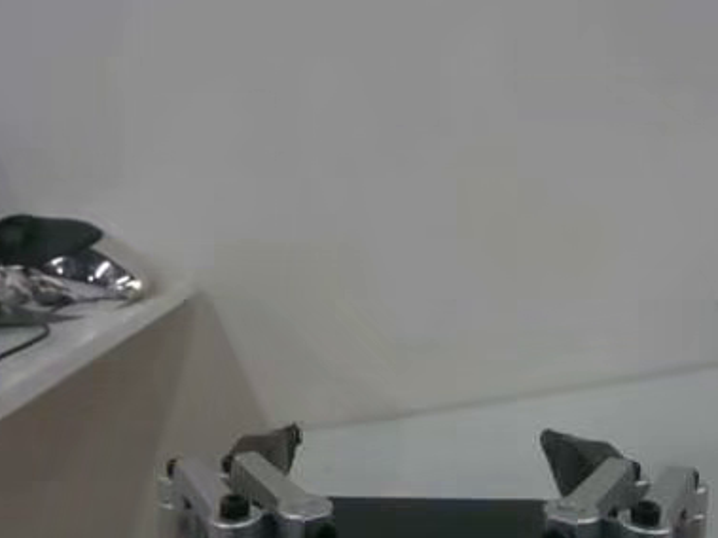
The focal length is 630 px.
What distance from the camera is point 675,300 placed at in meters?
0.643

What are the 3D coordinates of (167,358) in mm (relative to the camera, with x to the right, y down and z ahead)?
(-228, 108, 760)

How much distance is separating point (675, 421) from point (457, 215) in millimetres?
295

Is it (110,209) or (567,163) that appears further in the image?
(110,209)

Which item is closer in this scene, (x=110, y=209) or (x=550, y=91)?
(x=550, y=91)

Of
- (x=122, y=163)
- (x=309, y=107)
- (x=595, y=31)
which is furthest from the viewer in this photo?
(x=122, y=163)

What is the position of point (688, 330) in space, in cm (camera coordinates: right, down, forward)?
(35.6, 6.6, 64.6)

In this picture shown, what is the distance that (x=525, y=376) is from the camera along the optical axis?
0.686 m

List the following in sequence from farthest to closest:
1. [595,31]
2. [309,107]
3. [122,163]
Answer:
1. [122,163]
2. [309,107]
3. [595,31]

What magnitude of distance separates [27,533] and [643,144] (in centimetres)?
91.3

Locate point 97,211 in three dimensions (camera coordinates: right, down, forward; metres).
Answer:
(-0.298, -0.066, 0.735)

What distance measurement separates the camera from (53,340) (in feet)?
1.832

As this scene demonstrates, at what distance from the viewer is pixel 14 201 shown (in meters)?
0.750

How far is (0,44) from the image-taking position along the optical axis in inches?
28.01

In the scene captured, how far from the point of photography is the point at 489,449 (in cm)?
59.6

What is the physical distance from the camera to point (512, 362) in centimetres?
68.6

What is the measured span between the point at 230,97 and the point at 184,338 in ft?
0.926

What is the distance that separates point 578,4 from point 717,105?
0.559ft

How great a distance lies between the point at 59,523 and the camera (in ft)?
2.761

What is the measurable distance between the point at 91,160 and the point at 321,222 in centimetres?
27.0

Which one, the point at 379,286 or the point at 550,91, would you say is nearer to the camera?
the point at 550,91

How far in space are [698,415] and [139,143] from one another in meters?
0.643

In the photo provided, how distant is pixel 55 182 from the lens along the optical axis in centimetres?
73.6
